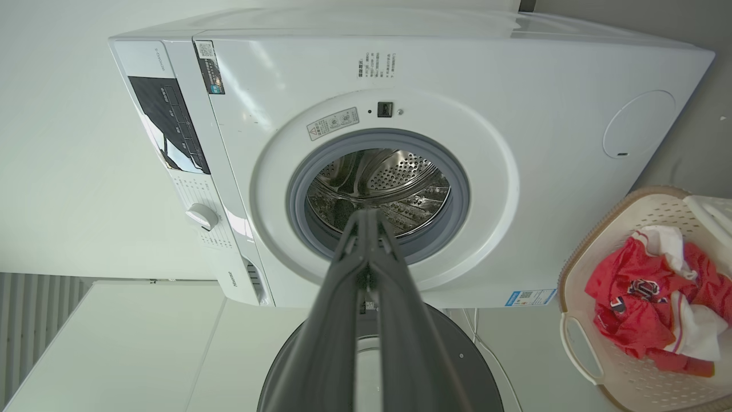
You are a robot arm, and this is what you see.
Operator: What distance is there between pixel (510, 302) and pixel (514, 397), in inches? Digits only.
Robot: 19.3
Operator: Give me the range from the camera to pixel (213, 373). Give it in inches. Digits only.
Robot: 46.9
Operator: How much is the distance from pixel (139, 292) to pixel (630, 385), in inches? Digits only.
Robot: 74.4
